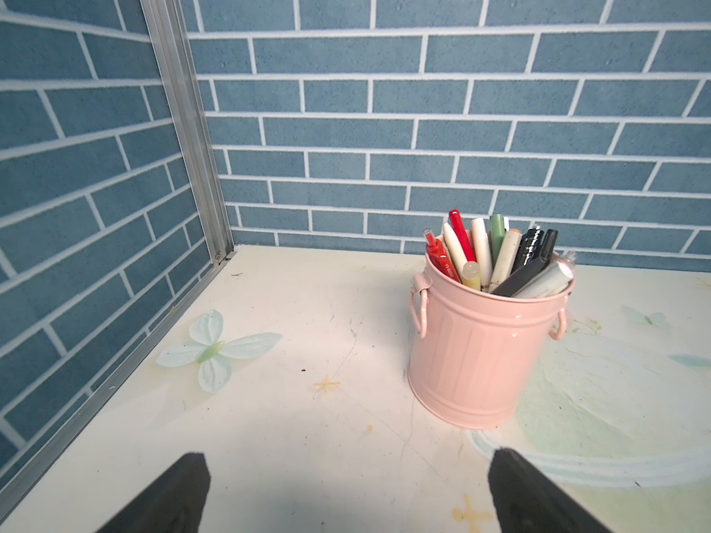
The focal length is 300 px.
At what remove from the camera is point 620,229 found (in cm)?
43.5

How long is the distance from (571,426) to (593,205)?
314 millimetres

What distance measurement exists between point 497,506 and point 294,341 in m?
0.248

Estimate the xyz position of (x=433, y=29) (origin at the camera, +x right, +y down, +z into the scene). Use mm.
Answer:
(89, -255, 365)

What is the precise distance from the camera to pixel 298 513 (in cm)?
18.1

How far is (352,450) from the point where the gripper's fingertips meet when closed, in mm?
142

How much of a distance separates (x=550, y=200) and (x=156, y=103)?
537 mm

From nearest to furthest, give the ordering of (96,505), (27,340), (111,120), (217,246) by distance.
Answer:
(96,505), (27,340), (111,120), (217,246)

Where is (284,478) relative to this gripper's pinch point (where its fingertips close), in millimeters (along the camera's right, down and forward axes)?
(-47, 81, 106)

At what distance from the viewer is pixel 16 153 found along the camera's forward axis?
0.236 metres

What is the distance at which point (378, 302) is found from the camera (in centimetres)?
36.4

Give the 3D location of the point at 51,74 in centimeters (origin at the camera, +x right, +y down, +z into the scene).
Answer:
(-26.5, -15.6, 26.3)

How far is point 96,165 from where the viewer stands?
0.306 metres

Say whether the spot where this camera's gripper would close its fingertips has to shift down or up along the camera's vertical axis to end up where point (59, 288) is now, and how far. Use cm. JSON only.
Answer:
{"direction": "up", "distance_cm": 3.7}

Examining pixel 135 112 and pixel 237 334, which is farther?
pixel 135 112

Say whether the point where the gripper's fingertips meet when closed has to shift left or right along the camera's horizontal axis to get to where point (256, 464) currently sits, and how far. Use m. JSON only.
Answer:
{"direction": "left", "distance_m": 0.069}

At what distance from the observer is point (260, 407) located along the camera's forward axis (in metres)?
0.243

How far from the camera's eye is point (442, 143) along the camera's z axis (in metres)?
0.417

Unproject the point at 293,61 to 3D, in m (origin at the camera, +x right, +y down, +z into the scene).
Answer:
(-0.081, -0.245, 0.397)

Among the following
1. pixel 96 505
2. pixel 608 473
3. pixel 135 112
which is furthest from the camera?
pixel 135 112

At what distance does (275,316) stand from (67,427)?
19.3 centimetres

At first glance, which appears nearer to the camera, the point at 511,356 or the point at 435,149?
the point at 511,356

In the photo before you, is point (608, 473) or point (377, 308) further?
point (377, 308)

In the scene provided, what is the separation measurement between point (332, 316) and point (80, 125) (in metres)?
0.303

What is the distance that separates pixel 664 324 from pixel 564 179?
196 mm

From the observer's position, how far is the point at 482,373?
0.662 ft

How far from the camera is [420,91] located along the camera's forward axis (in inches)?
15.49
